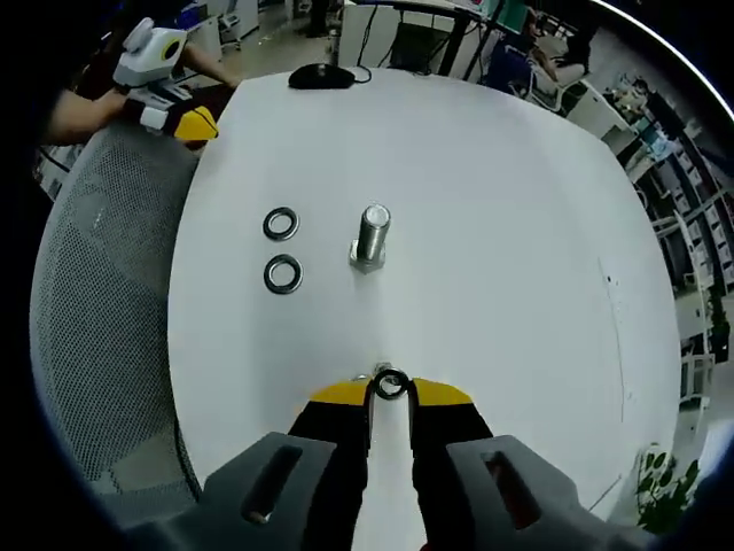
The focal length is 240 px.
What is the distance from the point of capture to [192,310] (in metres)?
0.176

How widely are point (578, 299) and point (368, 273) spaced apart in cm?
27.8

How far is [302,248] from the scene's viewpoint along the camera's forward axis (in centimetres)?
21.2

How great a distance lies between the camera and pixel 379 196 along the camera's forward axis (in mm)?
243

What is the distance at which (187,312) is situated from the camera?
174 mm

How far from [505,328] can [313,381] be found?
0.184 m

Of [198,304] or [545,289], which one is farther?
[545,289]

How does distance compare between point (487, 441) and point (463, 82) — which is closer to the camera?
point (487, 441)

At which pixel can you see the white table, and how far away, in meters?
(493, 230), 0.253 meters

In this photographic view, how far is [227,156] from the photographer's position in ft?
0.786

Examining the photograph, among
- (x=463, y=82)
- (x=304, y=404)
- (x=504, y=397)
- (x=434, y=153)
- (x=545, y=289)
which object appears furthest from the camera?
(x=463, y=82)

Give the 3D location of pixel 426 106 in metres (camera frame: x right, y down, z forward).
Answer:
(0.073, -0.278, 0.326)

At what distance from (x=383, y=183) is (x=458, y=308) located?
151 millimetres

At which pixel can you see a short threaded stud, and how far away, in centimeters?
[372, 238], 16.5 centimeters

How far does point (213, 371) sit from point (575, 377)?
390 mm

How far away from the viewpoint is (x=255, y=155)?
0.799 feet

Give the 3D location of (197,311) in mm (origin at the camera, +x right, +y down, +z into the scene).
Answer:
(-171, 34, 177)

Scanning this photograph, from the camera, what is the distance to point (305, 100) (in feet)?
0.967

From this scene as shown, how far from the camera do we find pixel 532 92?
4.353ft

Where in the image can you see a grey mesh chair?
[103,344]
